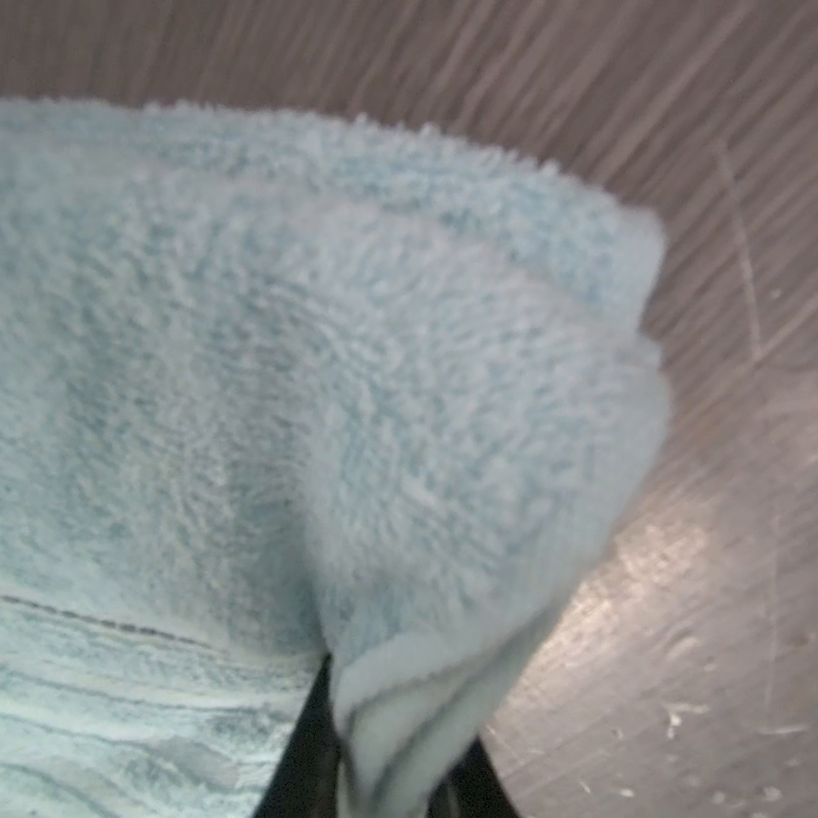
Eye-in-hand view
> Lateral offset, tool tip to the light blue towel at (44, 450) (metres)? Positive means right.
-0.063
> vertical offset, wrist-cam image, gripper line to the light blue towel
[metres] Count up as positive.
+0.048
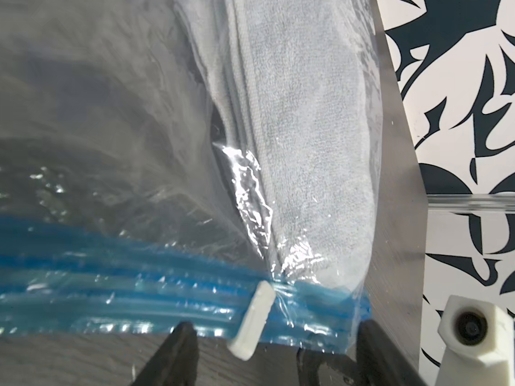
> Lateral offset, tool tip to the towel at (277, 31) (metres)? Use signs: + is right.
+0.003
> vertical offset, wrist-cam image, gripper line to the towel at (277, 31)
[metres] Use signs: + is up.
+0.073
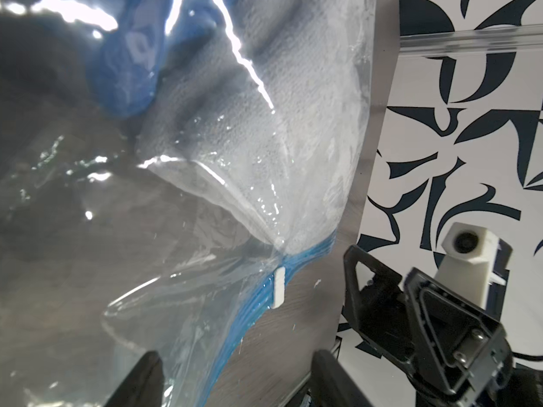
> Lateral offset, tool tip to the blue zip strip (metres)? Use signs: + is right.
+0.018
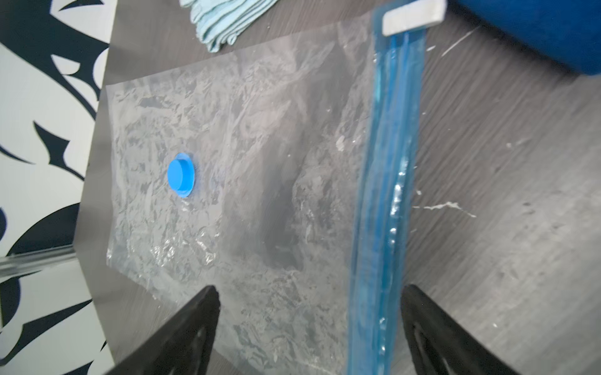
> Lateral offset, tool tip to the round blue valve (metres)? Use signs: + is right.
-0.149
